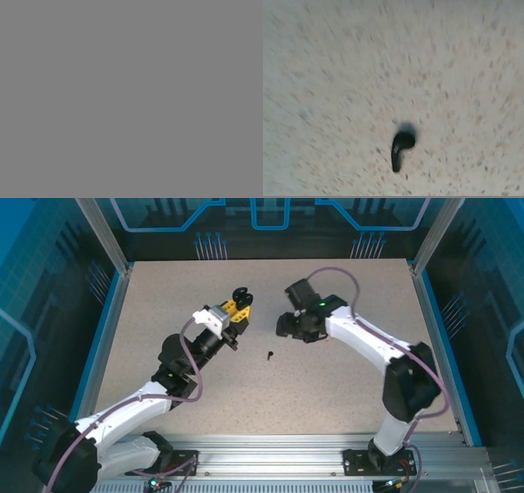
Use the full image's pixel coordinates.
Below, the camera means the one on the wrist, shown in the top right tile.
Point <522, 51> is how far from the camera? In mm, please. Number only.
198
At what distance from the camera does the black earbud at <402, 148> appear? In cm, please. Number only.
22.8
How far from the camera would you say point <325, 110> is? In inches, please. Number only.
10.4
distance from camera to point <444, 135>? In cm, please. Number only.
22.4
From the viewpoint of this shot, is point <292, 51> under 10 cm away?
no
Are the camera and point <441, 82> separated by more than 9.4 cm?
yes
